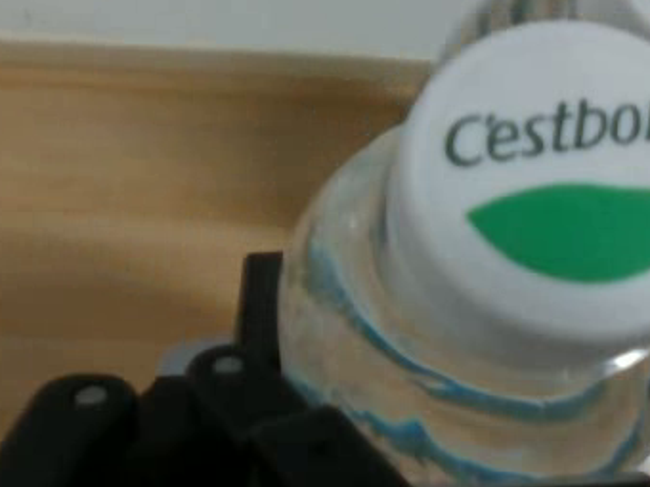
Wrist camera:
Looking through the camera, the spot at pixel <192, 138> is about 38.4 cm away.
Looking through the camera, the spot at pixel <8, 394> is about 35.8 cm away.
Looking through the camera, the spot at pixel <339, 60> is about 38.6 cm away.
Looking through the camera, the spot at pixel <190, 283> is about 37.3 cm away.
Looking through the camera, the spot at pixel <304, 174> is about 38.6 cm away.
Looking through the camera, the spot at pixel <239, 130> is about 38.6 cm away.
